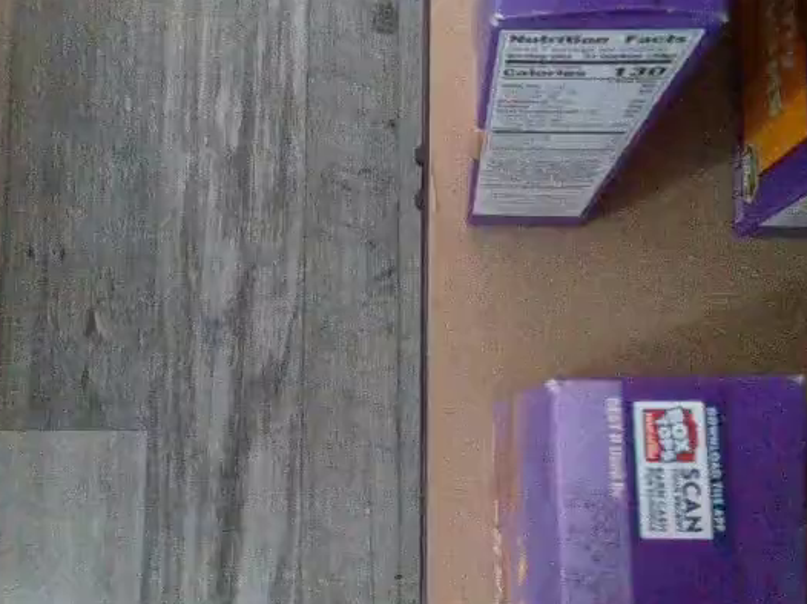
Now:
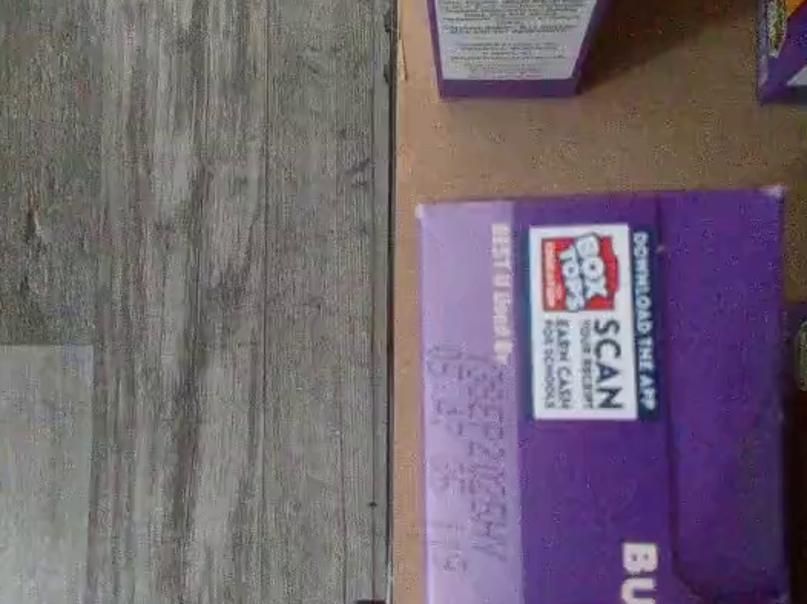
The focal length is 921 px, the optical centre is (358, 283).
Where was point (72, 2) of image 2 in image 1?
[132, 125]
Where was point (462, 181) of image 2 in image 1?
[486, 297]
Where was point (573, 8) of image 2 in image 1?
[589, 176]
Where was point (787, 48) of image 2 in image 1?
[760, 198]
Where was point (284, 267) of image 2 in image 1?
[320, 361]
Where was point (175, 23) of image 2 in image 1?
[224, 145]
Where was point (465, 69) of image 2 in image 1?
[493, 208]
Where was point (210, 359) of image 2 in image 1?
[253, 444]
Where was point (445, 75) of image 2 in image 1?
[476, 211]
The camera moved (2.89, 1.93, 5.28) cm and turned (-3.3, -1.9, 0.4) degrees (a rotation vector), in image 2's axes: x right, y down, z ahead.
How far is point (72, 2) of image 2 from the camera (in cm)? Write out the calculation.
In image 1: (132, 125)
Lens distortion: small
Corrected for the turn = (132, 125) rotated by (3.3, 1.9, -0.4) degrees = (160, 73)
Parallax in x = 160 - 72 = 88 px
Pixels from centre = 160 - 358 = -198 px
Depth = (focal length * move right - pixels from centre * move ahead) / parallax = (921 * 2.89 - (-198) * 5.28) / 88 = (2661.69 - (-1045.44)) / 88 = 3707.13 / 88 = 42.1 cm
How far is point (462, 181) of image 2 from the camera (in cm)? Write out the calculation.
In image 1: (486, 297)
Lens distortion: small
Corrected for the turn = (486, 297) rotated by (3.3, 1.9, -0.4) degrees = (517, 243)
Parallax in y = 243 - 181 = 62 px
Pixels from centre = 243 - 283 = -40 px
Depth = (focal length * move down - pixels from centre * move ahead) / parallax = (921 * 1.93 - (-40) * 5.28) / 62 = (1777.53 - (-211.2)) / 62 = 1988.73 / 62 = 32.1 cm
